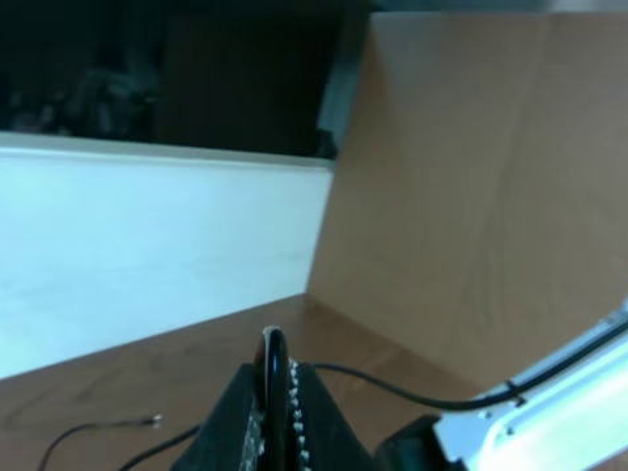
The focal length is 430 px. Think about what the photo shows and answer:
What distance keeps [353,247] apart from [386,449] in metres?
0.84

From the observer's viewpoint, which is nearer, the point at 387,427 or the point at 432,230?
the point at 387,427

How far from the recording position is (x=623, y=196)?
80.7 cm

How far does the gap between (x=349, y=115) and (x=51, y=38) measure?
710 mm

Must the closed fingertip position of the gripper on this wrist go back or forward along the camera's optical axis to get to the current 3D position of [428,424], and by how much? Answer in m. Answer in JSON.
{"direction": "forward", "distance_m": 0.217}

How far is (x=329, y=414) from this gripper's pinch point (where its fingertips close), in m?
0.03

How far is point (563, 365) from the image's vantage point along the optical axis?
0.28 metres

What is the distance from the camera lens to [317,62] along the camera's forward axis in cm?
107.6

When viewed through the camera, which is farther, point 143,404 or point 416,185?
point 416,185

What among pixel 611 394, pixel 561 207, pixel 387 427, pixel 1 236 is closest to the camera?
pixel 611 394

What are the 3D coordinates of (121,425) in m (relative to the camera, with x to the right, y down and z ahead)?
(-0.285, 0.281, 0.599)

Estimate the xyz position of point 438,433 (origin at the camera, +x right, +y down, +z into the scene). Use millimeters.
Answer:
(85, 136, 299)

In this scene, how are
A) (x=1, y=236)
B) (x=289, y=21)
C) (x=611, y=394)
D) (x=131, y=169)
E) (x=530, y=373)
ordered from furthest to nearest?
(x=289, y=21) → (x=131, y=169) → (x=1, y=236) → (x=530, y=373) → (x=611, y=394)

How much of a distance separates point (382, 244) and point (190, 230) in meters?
0.49

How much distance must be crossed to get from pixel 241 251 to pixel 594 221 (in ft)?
2.34

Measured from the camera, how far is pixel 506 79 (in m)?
0.90

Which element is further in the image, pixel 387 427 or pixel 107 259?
pixel 387 427

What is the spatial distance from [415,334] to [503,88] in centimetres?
58.3

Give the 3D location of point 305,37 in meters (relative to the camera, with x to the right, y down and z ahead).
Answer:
(-0.023, -0.477, 1.022)

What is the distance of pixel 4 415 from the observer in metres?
0.56

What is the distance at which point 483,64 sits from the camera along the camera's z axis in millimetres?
923

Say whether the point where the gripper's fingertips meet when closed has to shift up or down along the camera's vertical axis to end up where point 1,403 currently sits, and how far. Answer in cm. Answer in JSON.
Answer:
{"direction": "down", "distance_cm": 21.1}

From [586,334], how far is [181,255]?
0.71 metres

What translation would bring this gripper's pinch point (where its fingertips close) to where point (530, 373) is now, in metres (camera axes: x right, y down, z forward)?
(0.154, 0.059, 0.202)

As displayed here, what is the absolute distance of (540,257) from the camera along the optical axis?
0.89 metres

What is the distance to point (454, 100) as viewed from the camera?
37.95 inches

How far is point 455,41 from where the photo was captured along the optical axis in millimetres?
950
